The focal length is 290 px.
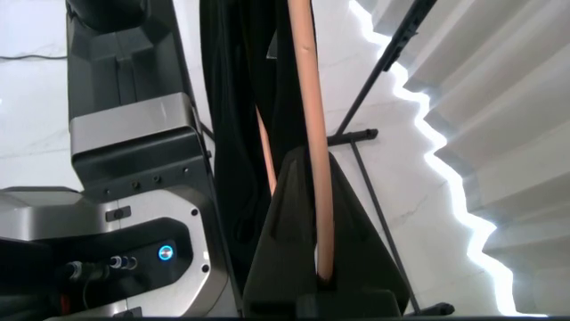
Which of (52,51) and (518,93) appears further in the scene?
(52,51)

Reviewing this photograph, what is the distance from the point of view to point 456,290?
104.1 centimetres

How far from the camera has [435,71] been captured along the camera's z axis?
4.214 ft

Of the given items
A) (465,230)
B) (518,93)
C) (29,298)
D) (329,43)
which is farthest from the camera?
(329,43)

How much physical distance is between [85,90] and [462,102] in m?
1.28

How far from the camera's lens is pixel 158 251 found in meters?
0.32

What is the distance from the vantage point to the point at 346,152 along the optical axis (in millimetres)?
1225

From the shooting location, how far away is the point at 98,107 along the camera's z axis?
35.2 centimetres

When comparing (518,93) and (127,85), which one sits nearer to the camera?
(127,85)

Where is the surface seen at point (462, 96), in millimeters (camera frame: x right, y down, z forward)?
(724, -250, 1160)

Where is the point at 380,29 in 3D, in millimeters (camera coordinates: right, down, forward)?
(514, -684, 1528)

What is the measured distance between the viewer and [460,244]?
1115 mm

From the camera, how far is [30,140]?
1.00 metres

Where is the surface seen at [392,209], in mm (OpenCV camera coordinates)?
(433, 203, 1150)

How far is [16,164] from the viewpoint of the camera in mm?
966

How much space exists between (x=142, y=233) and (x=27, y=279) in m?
0.11

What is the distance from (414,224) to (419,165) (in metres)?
0.27

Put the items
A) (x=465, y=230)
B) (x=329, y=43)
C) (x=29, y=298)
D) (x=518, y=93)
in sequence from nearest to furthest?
1. (x=29, y=298)
2. (x=518, y=93)
3. (x=465, y=230)
4. (x=329, y=43)

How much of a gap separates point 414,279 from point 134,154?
41.63 inches

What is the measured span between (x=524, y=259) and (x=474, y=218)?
0.21 meters

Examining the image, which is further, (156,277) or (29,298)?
(156,277)

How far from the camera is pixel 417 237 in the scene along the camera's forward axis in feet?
3.65

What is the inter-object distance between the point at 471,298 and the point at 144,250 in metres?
1.18
